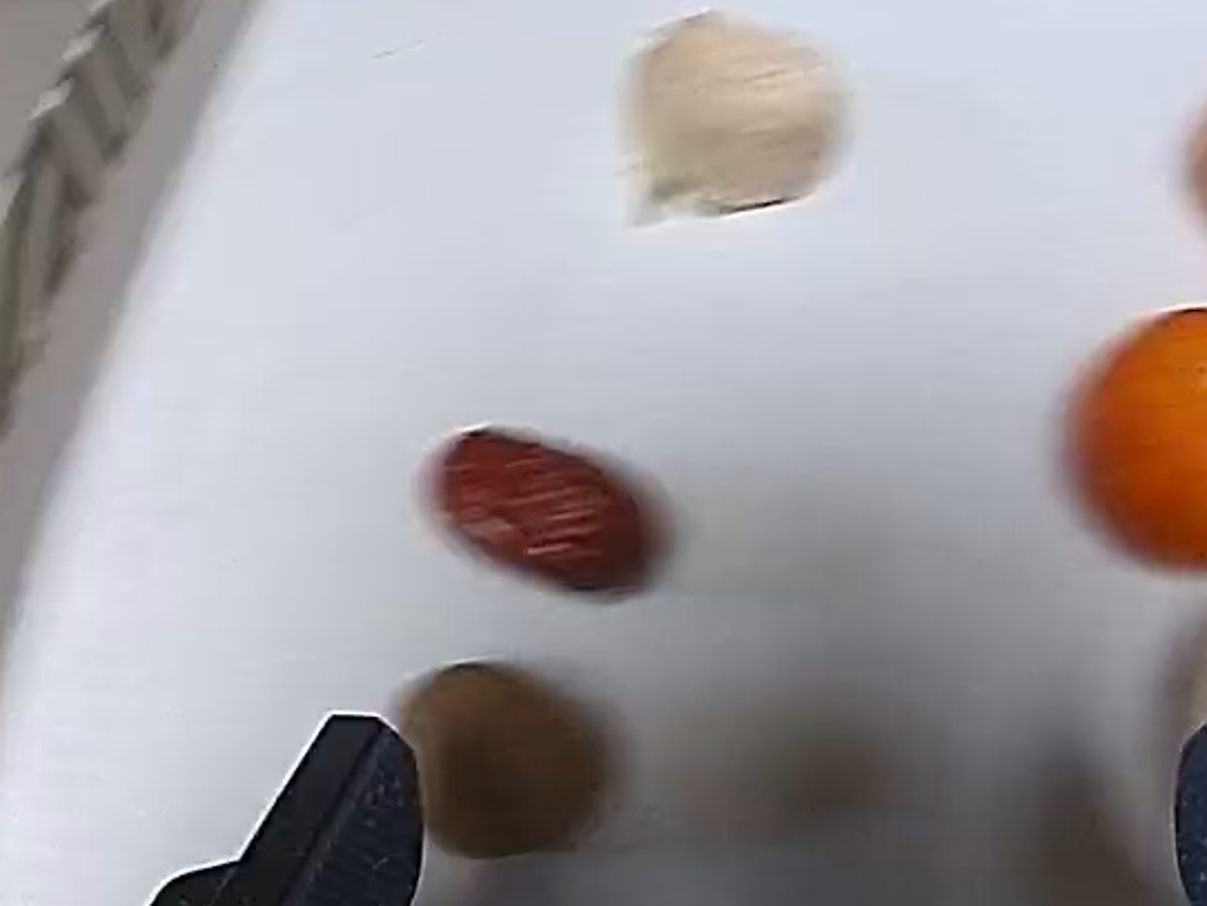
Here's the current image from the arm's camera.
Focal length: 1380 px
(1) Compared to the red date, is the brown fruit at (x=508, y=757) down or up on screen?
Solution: down
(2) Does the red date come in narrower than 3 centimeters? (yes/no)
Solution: yes
